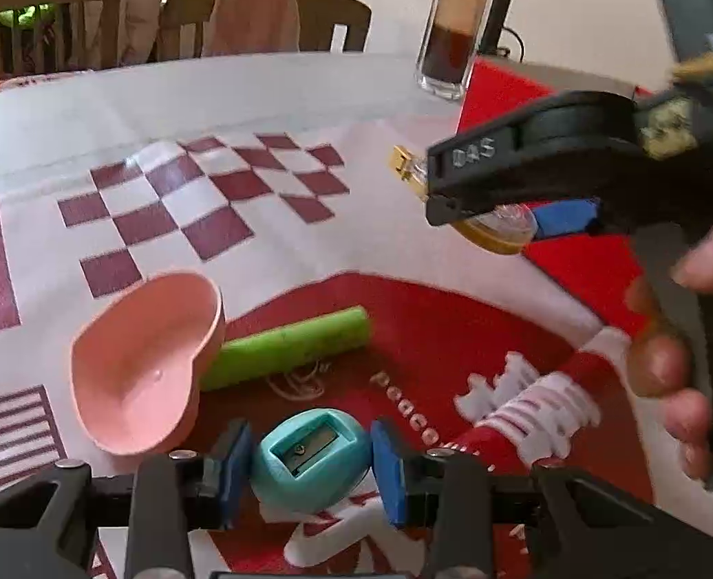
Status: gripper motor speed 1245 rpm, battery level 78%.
How far off is the pink scoop seen at column 144, row 357 from whoever took this picture? Measure in centimeters. Reply in plain English. Answer: The camera is separated from the pink scoop seen at column 144, row 357 by 19.5 cm.
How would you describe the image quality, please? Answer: Slightly soft and grainy.
Identify whichever of the point seen at column 495, row 89 and point column 688, row 177 lies farther from the camera. Reply in plain English. Answer: Of the point seen at column 495, row 89 and point column 688, row 177, the one with the larger depth is the point seen at column 495, row 89.
Estimate how far from the lens the green stick seen at column 288, row 346 is. Measure in centimeters. Reply in plain English. Answer: Measured from the camera, the green stick seen at column 288, row 346 is 21.2 cm away.
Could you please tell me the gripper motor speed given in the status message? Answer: The gripper motor speed is 1245 rpm.
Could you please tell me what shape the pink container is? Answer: Heart-shaped.
how far away is the teal sharpener seen at column 309, row 459 from the camera in this shot
Measure in centimeters. Reply in plain English. Answer: The camera is separated from the teal sharpener seen at column 309, row 459 by 12.9 cm.
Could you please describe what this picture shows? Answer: A gripper with blue-tipped jaws is at a teal pencil sharpener on a table with a red and white patterned cloth, near a pink heart-shaped cup, a green stick and a hand holding a black device.
